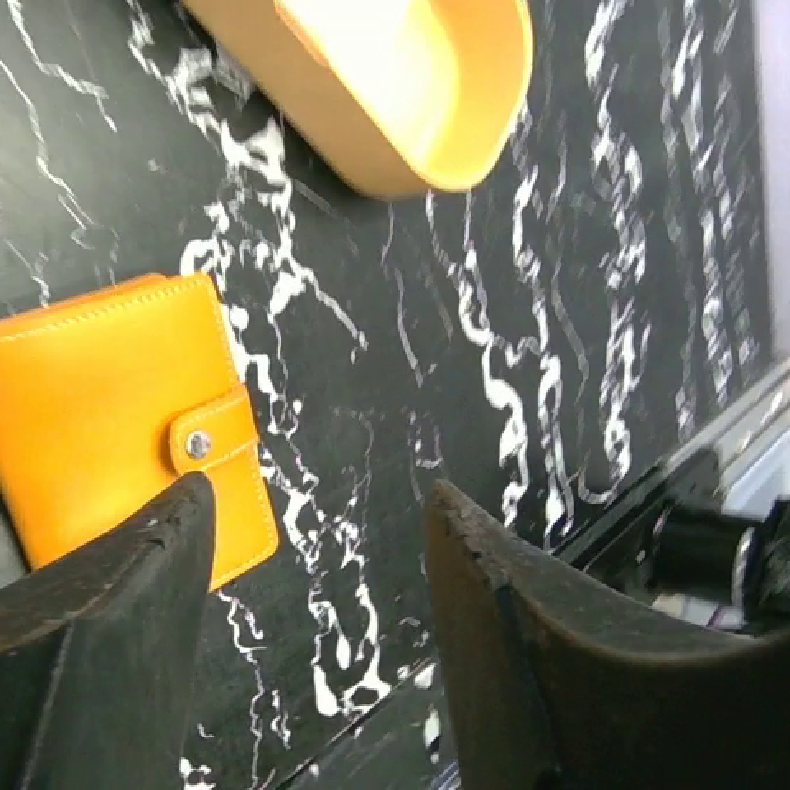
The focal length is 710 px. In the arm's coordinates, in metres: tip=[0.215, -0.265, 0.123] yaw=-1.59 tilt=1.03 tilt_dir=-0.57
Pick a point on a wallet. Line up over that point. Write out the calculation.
Wallet: at (109, 399)
Spot straight below the gripper: (124, 446)
Offset right in the picture ~ -0.004 m
Offset up in the picture ~ 0.014 m
Picture right, in the arm's axes = (cos(yaw), sin(yaw)) = (cos(-1.59), sin(-1.59)) = (-0.019, -1.000)
Picture up, in the arm's axes = (-sin(yaw), cos(yaw)) = (1.000, -0.019)
Move = offset right * picture right + offset up * picture up = -0.004 * (-0.019, -1.000) + 0.014 * (1.000, -0.019) = (0.014, 0.004) m
New position = tip + move = (0.215, -0.265) + (0.014, 0.004) = (0.229, -0.261) m
Length of the move = sqrt(0.014**2 + 0.004**2) = 0.015 m
Lined up before moving (within 0.02 m)? 0.015 < 0.02, so yes
